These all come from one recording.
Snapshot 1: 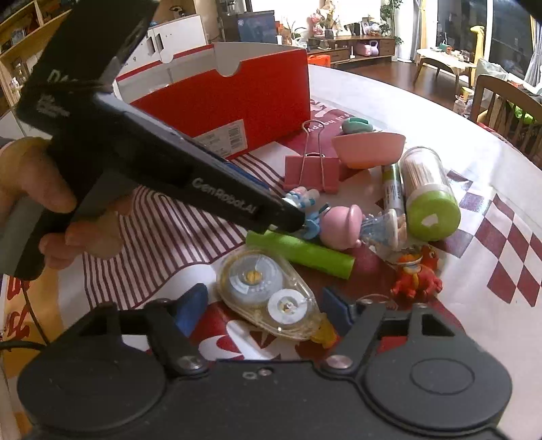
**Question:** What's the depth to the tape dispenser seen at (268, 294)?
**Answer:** The camera is 15.0 cm from the tape dispenser seen at (268, 294).

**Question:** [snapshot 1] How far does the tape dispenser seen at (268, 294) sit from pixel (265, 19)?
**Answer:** Around 253.0 cm.

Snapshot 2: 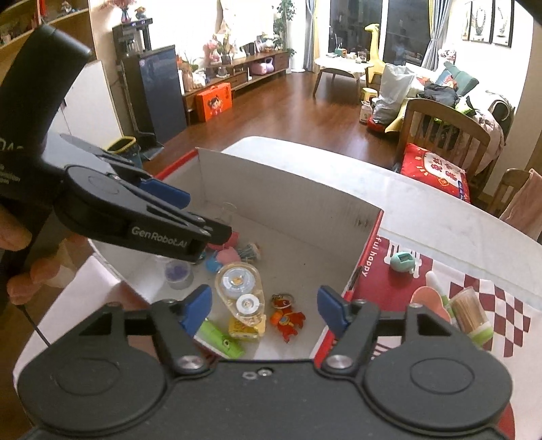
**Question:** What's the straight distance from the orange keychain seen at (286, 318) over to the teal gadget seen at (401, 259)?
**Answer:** That's roughly 19.0 cm.

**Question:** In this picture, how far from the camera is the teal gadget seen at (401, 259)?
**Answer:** Estimated at 32.8 cm.

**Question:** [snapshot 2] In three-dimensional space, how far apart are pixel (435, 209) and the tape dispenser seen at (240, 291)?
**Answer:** Roughly 40.8 cm in a straight line.

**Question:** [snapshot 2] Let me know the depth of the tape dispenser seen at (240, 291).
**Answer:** Depth: 26.6 cm.

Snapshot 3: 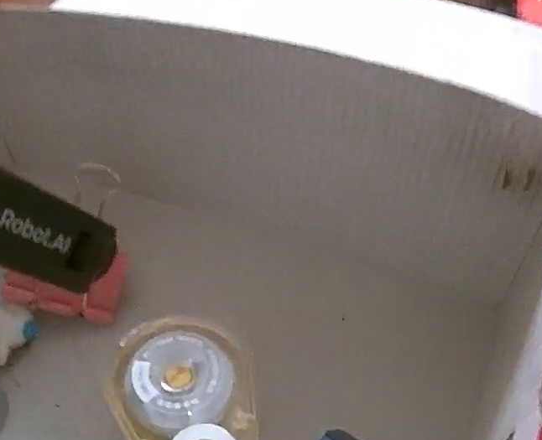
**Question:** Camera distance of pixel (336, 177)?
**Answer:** About 26.8 cm from the camera.

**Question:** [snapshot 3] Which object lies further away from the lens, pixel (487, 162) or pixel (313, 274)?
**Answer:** Pixel (313, 274) is farther.

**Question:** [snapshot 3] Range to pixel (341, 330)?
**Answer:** The depth is 27.4 cm.

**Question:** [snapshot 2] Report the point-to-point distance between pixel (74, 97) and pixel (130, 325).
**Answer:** I get 191.6 cm.

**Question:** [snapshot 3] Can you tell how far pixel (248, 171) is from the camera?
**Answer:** Approximately 28.5 cm.

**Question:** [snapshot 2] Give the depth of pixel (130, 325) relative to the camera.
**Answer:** 7.9 cm or so.

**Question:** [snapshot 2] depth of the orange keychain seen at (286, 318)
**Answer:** About 27.6 cm from the camera.

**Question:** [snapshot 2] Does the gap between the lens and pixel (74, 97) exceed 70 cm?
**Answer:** yes

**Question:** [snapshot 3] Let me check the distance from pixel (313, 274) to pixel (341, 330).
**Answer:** Just about 3.1 cm.

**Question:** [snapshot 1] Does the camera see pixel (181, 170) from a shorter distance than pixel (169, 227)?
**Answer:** yes

